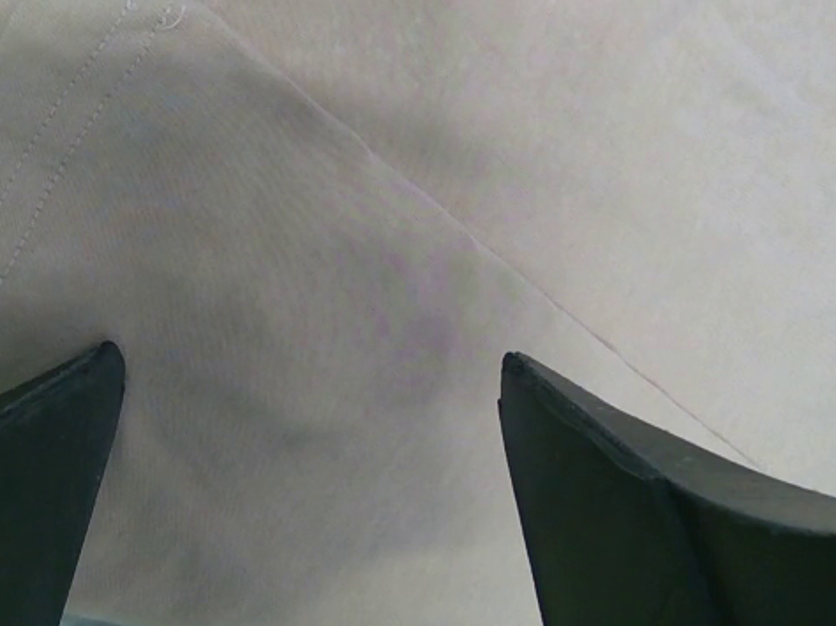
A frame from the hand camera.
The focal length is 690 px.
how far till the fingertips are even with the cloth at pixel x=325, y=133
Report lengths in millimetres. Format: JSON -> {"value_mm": 48}
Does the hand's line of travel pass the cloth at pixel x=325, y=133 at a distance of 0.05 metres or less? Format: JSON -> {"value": true}
